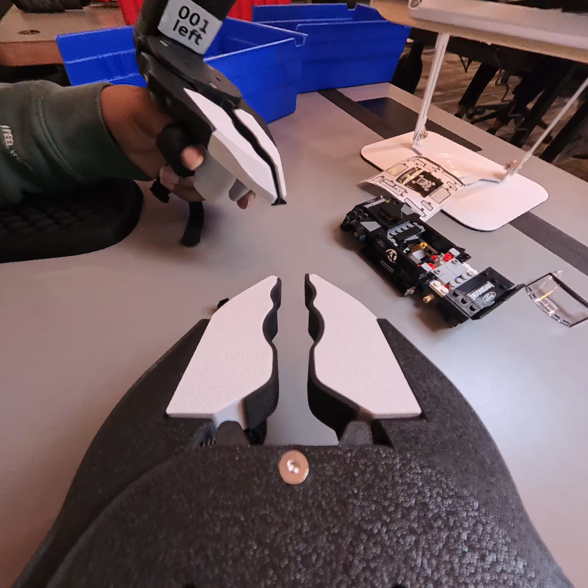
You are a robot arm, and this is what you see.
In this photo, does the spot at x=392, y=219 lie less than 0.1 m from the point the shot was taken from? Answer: no
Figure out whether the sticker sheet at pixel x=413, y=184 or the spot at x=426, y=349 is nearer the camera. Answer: Going with the spot at x=426, y=349.
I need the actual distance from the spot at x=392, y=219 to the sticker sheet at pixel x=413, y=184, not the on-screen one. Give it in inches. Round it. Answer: 4 in
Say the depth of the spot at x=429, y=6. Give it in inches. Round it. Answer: Close to 9 in.
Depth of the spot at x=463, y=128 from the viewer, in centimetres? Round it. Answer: Around 46 cm.
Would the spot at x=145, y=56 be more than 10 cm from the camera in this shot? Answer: yes
